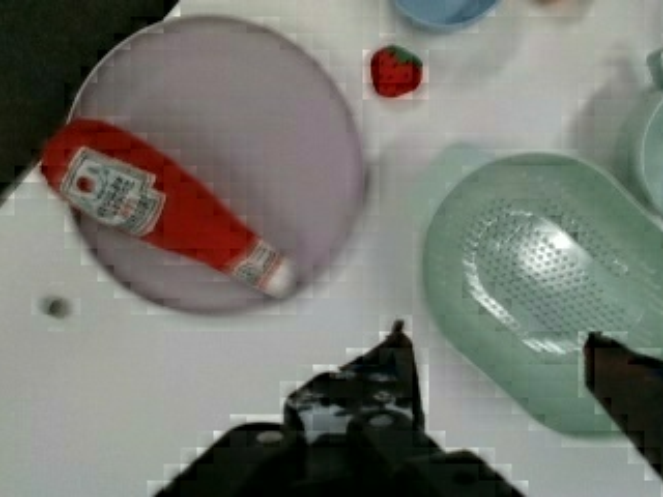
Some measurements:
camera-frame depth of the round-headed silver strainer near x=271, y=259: no round-headed silver strainer visible
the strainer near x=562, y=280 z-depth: 21.0 inches
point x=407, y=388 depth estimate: 4.9 inches
